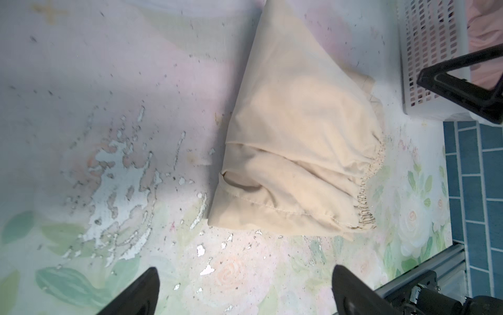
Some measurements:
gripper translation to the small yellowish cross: Left by 167 millimetres / up by 135 millimetres / forward by 137 millimetres.
